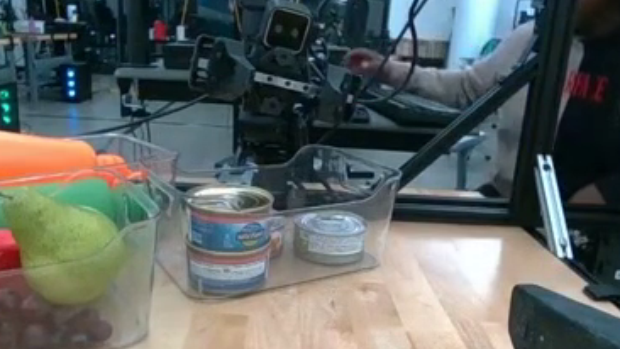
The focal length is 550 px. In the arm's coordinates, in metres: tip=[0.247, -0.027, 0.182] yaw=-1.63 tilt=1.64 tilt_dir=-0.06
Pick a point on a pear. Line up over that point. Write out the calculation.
Pear: pixel (68, 246)
Where the gripper would land: below the picture
Error right in the picture ≈ -0.170 m
Error up in the picture ≈ 0.267 m
Picture right, in the arm's axes = (cos(yaw), sin(yaw)) = (cos(-1.63), sin(-1.63)) = (-0.059, -0.998)
Picture up, in the arm's axes = (-sin(yaw), cos(yaw)) = (0.998, -0.059)
Move = error right × picture right + error up × picture up = -0.170 × (-0.059, -0.998) + 0.267 × (0.998, -0.059) = (0.276, 0.154) m
Goal = tip + move = (0.247, -0.027) + (0.276, 0.154) = (0.523, 0.127) m
Distance to move = √(0.276² + 0.154²) = 0.316 m
Lined up before moving (within 0.02 m)? 0.316 ≥ 0.02, so no
